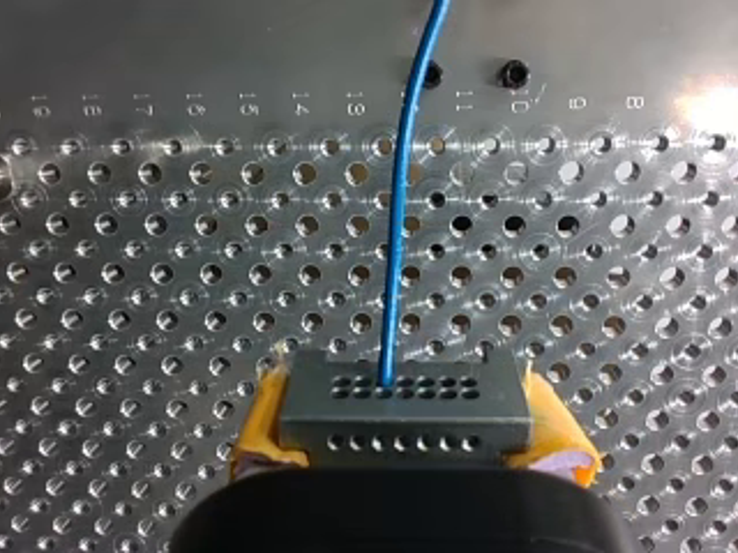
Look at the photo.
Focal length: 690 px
- lens-to-point at 317,277 distance: 28.3cm
- the point at 616,169 or the point at 93,438 farther away: the point at 93,438
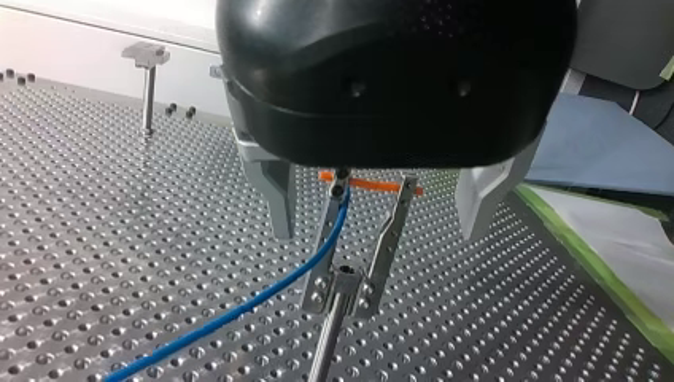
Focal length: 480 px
- lens-to-point at 344,338 distance: 34.7cm
- the point at 417,229 or the point at 544,214 farther away: the point at 544,214
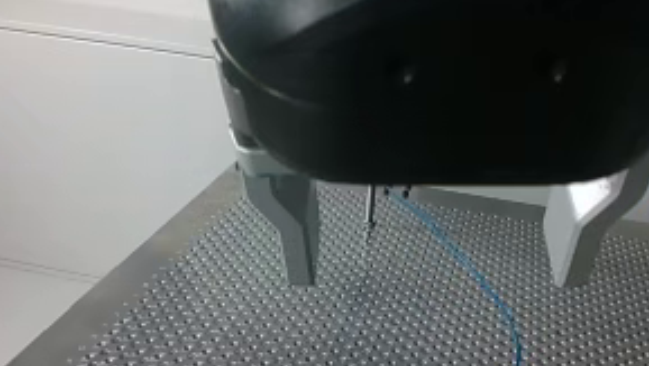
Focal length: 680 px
- lens-to-point at 147,261 distance: 83.0cm
- the point at 553,315 or the point at 57,30 farther away: the point at 57,30
